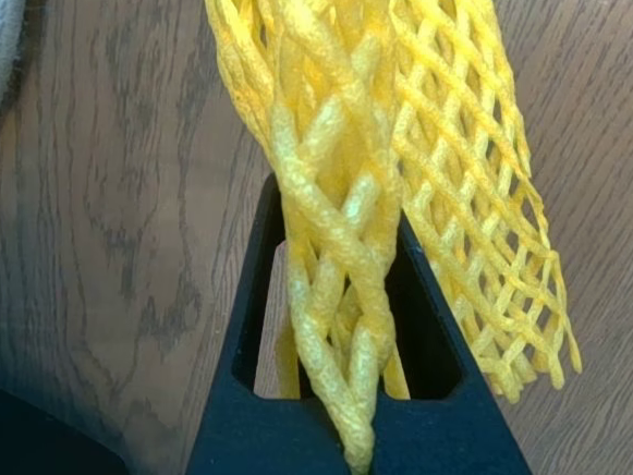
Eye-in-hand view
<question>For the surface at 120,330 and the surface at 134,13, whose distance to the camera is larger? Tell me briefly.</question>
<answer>The surface at 120,330 is deeper.</answer>
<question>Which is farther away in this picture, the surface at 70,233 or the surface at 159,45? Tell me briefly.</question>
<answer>The farther one is the surface at 70,233.</answer>
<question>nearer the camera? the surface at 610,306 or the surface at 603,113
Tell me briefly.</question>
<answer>The surface at 603,113 is closest.</answer>
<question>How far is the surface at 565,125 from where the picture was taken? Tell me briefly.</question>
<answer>About 422 mm from the camera.</answer>
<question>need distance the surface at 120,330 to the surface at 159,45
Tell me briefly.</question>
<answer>Somewhere around 212 mm.</answer>
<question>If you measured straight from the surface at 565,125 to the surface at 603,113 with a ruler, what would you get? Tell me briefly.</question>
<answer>Best guess: 22 mm.</answer>
